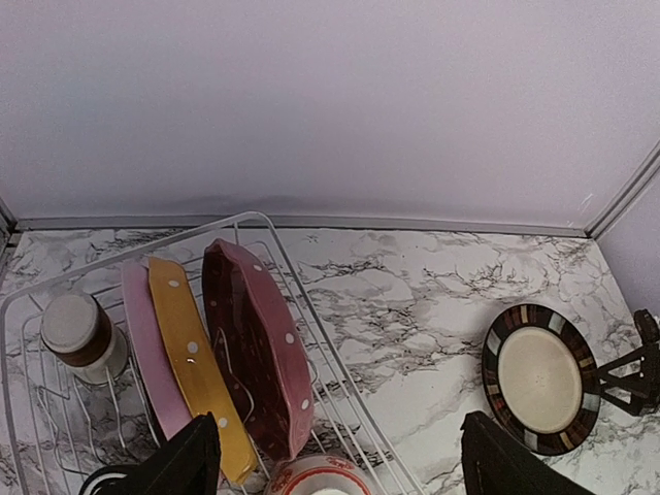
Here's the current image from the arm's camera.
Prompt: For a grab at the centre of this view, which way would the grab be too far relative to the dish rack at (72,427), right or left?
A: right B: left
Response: A: right

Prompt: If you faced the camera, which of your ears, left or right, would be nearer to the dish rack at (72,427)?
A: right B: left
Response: A: right

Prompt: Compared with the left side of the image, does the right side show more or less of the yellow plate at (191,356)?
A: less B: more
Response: A: less

